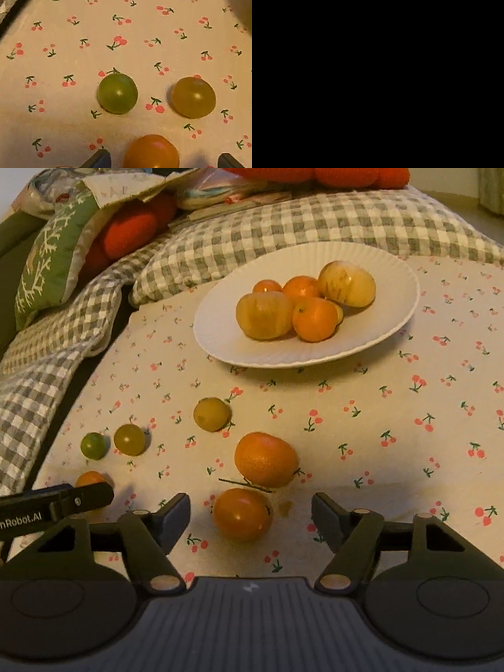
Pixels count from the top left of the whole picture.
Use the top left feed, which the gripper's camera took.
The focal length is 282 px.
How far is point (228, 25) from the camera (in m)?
0.276
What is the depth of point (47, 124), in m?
0.181
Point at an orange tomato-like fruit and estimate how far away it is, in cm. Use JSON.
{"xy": [151, 162], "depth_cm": 15.1}
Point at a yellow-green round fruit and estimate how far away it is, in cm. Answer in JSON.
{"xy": [193, 97], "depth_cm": 19.2}
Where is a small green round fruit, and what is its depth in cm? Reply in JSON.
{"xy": [117, 94], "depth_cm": 18.4}
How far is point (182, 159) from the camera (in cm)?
18.5
